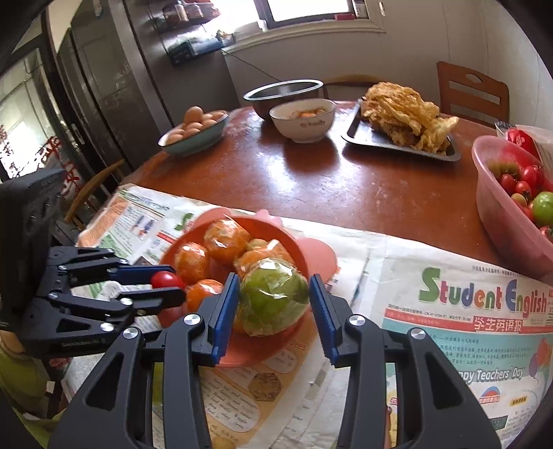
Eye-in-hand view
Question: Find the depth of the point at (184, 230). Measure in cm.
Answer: 25.6 centimetres.

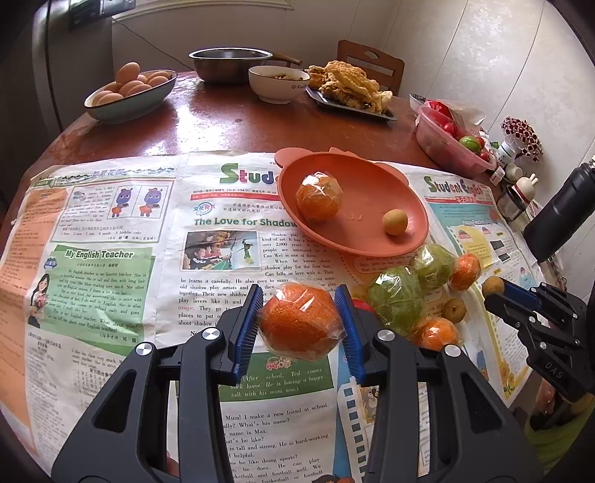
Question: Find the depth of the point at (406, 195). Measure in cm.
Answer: 23.8 centimetres.

